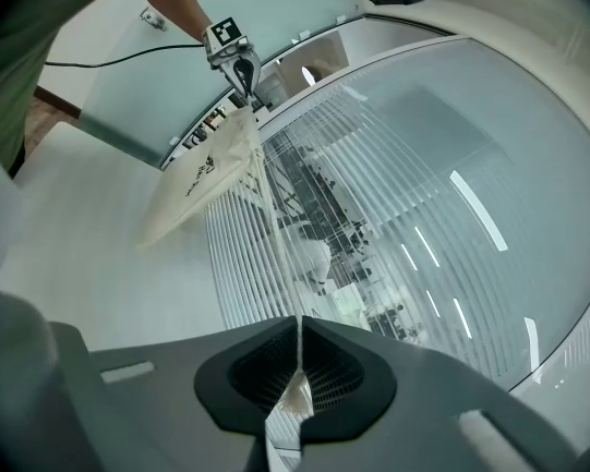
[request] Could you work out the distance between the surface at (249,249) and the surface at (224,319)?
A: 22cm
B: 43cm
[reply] A
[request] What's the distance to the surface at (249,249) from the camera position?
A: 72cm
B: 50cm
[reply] B
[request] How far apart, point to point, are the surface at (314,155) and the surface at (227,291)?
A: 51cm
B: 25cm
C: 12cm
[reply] A
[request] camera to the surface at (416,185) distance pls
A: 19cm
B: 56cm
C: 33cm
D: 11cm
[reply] C
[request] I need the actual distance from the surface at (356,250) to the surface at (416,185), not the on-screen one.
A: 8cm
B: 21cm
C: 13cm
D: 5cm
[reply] B
